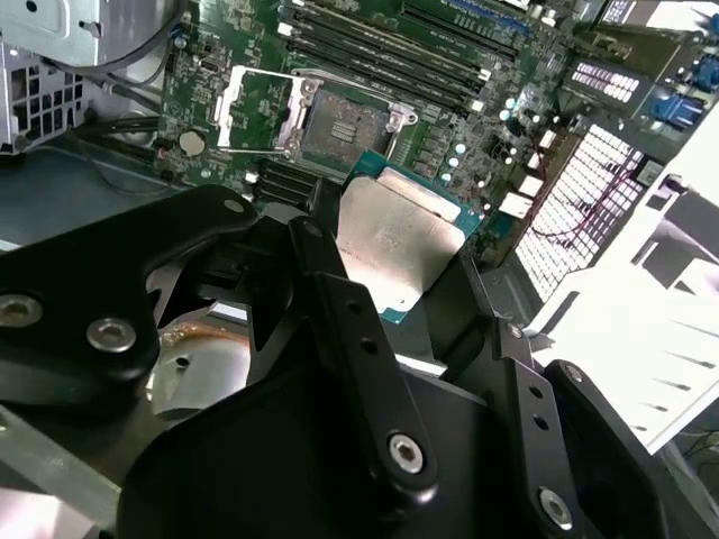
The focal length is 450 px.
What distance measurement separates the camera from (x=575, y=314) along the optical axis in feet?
0.921

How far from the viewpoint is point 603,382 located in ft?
1.726

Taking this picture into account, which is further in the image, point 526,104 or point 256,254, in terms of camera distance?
point 526,104

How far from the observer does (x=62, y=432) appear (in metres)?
0.059

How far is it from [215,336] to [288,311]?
1.379 feet

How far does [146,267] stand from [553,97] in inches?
13.66

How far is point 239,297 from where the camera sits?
0.358ft

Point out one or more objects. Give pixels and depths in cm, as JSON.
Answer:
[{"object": "cpu", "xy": [399, 240], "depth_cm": 14.9}, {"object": "open socket", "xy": [337, 118], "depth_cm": 35.1}]

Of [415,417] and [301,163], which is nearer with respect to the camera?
[415,417]

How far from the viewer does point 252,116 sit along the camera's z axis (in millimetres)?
353

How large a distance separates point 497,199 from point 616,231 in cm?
15.0

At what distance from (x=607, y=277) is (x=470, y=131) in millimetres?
164

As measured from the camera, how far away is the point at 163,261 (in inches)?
3.30

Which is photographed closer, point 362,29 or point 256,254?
point 256,254

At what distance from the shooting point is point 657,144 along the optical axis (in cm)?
24.0

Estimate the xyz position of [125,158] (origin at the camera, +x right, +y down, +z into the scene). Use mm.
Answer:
(-203, -93, 385)

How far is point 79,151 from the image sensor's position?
367mm

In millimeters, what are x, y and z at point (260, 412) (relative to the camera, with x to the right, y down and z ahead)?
(-15, 23, 69)
